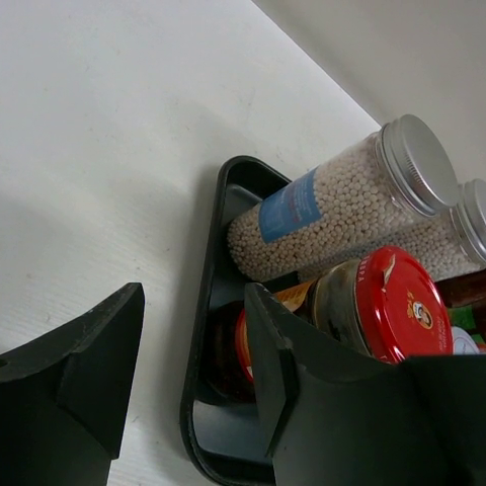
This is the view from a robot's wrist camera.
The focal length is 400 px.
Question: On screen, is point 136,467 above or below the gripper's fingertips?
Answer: below

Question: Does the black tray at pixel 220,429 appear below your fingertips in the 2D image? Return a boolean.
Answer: true

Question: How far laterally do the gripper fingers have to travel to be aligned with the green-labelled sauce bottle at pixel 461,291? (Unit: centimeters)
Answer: 20.5 cm to the right

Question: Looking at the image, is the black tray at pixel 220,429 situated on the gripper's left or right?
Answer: right

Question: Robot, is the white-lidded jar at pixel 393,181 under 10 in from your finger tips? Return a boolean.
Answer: true

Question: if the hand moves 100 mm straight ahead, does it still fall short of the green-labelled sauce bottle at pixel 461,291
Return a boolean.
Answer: false

